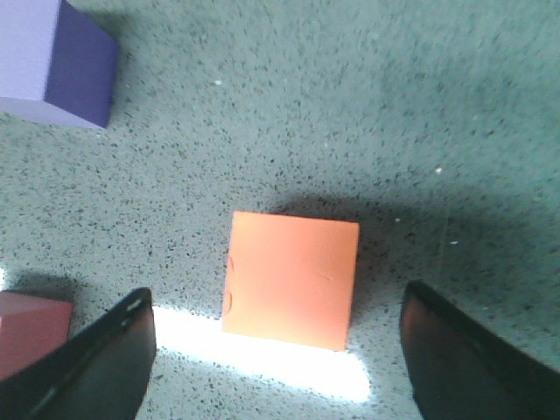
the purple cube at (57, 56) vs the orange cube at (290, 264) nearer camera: The orange cube.
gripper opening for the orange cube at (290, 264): 6.1 cm.
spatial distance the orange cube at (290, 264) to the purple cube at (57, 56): 17.5 cm.
